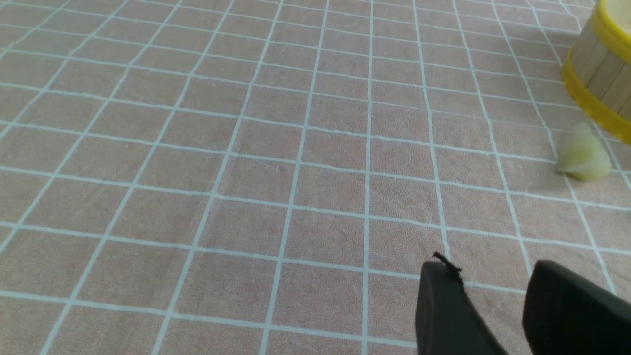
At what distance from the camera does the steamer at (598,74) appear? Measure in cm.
Roughly 38.0 cm from the viewpoint.
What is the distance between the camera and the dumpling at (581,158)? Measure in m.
I'd say 0.342 m.
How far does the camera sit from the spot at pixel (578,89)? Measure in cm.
The depth is 40.5 cm.
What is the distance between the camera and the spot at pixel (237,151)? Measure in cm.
Around 30.9 cm.
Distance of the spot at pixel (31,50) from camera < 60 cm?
Yes.
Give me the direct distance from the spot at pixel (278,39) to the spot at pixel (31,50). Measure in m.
0.208 m or so.
